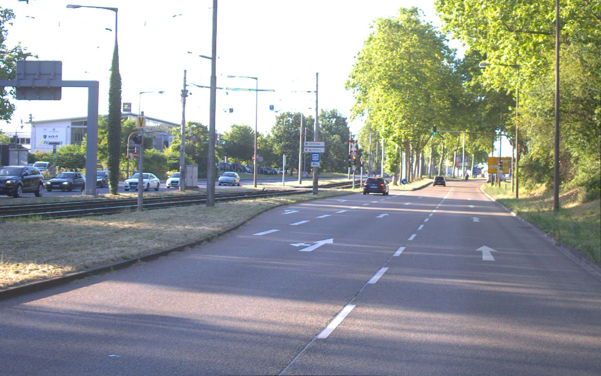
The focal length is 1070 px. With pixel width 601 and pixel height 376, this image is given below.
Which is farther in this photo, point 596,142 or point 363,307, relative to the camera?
point 596,142

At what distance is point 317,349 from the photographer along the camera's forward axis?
9.69m

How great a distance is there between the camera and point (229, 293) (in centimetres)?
1394

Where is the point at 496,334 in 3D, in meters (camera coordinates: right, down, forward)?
(2.05, 1.54, 11.14)

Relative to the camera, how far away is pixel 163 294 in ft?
44.4

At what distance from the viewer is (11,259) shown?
52.4 ft

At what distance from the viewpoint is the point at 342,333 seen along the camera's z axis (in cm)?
1075

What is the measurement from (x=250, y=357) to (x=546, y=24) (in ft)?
170

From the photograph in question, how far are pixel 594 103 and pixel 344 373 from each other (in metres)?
41.9

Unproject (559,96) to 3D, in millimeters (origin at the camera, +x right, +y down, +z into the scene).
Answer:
(11987, -3995, 49226)

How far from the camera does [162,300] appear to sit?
12778mm

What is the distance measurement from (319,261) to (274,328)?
879cm

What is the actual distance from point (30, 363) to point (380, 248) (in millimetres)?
16125

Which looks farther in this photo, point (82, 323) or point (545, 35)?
point (545, 35)

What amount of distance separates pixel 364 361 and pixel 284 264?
9499 millimetres

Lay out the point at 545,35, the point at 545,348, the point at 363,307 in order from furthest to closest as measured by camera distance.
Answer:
the point at 545,35, the point at 363,307, the point at 545,348

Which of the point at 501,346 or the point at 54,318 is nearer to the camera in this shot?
the point at 501,346

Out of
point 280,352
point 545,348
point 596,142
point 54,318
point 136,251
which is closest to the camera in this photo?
point 280,352

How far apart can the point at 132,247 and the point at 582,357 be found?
10690 millimetres

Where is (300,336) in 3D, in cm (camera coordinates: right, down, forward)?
(2, 146, 1035)

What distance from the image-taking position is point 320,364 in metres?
8.89

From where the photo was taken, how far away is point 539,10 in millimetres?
59082

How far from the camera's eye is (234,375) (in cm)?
832
